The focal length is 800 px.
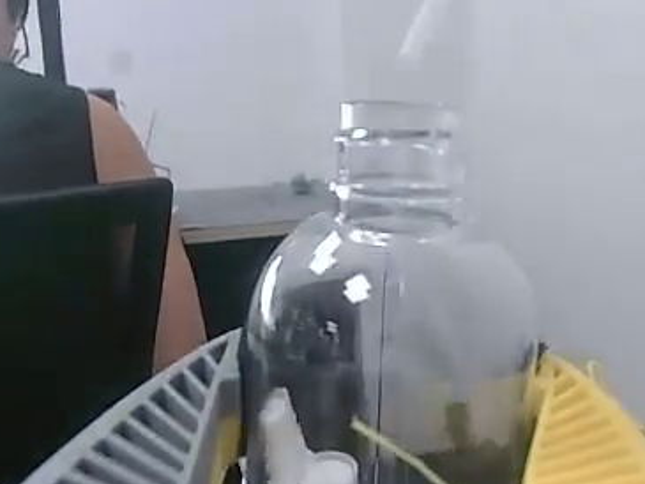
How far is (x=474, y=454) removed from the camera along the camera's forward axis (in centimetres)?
11.3

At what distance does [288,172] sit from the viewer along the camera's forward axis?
82.71 inches

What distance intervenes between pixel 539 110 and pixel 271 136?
888 millimetres

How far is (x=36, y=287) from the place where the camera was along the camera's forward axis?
599 millimetres

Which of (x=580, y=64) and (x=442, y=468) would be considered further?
(x=580, y=64)

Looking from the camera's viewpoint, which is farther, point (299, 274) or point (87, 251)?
point (87, 251)

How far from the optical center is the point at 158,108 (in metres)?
2.07

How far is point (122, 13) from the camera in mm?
2031

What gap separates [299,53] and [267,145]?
25.1 centimetres

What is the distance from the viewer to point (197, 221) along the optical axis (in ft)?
5.93

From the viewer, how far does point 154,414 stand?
0.11 meters

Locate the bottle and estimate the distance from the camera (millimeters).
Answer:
(393,354), 111 millimeters

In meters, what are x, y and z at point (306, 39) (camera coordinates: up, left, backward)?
(0.522, 0.041, -2.051)

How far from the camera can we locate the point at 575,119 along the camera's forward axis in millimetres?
1265

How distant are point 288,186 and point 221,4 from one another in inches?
19.51

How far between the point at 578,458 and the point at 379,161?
0.05 m

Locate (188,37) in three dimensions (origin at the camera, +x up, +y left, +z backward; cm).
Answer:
(52.2, 34.3, -204.4)
